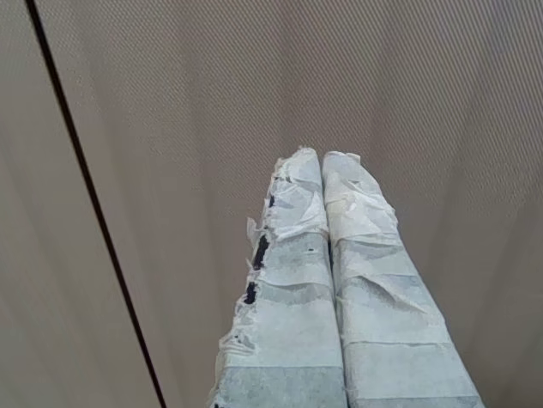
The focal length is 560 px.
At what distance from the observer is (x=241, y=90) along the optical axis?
0.251 meters

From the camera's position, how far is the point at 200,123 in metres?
0.263

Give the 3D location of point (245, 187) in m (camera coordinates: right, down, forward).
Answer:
(-0.013, -0.009, 0.292)

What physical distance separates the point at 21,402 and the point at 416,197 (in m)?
0.378

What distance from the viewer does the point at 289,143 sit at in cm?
27.1

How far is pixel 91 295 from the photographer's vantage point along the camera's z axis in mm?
354

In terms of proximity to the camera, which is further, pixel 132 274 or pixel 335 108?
pixel 132 274

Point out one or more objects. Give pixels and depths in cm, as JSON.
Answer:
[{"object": "ribbed cabinet door", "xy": [496, 60], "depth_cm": 24.0}]

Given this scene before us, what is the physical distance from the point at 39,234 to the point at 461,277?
0.818 ft

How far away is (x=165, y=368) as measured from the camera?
420 mm

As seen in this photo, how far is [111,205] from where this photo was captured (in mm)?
299

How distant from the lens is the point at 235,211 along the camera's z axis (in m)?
0.304

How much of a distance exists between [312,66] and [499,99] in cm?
8.8

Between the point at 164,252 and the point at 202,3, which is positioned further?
the point at 164,252

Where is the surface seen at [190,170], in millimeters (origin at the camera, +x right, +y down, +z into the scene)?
(-41, -17, 283)

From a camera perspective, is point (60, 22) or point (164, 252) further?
point (164, 252)

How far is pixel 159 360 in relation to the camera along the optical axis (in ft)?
1.349
